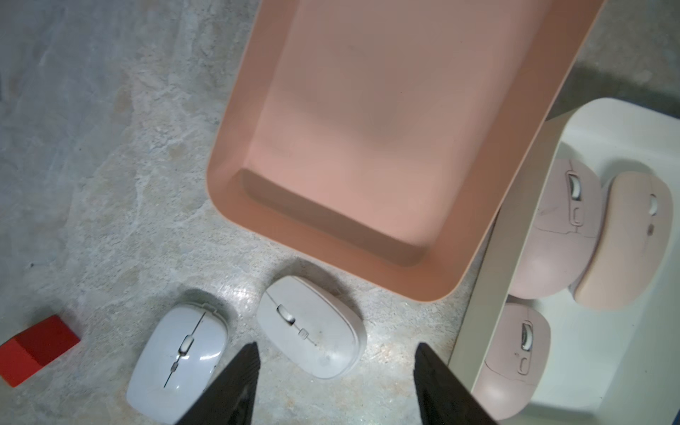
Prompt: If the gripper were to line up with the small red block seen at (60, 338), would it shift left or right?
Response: left

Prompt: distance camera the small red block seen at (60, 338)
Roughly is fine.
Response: ~20 cm

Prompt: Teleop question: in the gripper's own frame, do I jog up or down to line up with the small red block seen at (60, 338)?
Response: down

